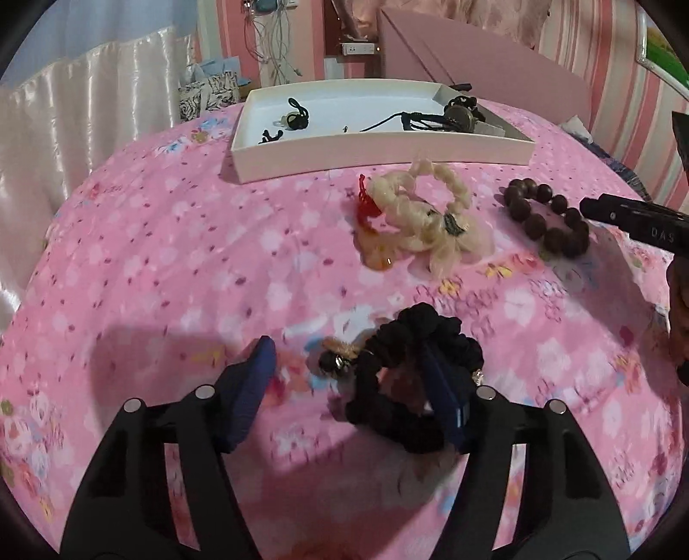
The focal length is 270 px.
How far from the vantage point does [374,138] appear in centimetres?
19.9

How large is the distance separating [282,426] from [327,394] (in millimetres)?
24

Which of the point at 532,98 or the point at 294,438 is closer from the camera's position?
the point at 294,438

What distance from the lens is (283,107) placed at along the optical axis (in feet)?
1.090

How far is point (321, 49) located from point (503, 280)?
1233 millimetres

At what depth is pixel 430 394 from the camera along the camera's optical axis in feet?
0.291

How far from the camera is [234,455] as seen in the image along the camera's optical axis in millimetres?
86

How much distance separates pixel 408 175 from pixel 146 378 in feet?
0.663

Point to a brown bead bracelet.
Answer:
(547,219)

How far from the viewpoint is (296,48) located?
2.692 ft

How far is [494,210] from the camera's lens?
0.186 metres

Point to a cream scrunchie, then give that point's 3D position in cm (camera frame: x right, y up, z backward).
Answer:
(422,215), at (4.3, 3.3, -14.0)

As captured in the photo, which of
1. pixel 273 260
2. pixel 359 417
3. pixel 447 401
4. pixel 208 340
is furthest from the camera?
pixel 273 260

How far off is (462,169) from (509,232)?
9.0 centimetres

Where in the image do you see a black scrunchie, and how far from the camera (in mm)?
(413, 379), 108 mm

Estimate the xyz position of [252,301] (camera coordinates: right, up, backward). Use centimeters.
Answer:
(-4.9, -1.4, -13.5)

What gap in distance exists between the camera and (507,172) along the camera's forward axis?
0.232 metres

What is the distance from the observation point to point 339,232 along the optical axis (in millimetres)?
167

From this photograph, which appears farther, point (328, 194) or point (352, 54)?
point (352, 54)

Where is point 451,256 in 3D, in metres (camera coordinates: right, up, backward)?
(0.061, 0.011, -0.143)
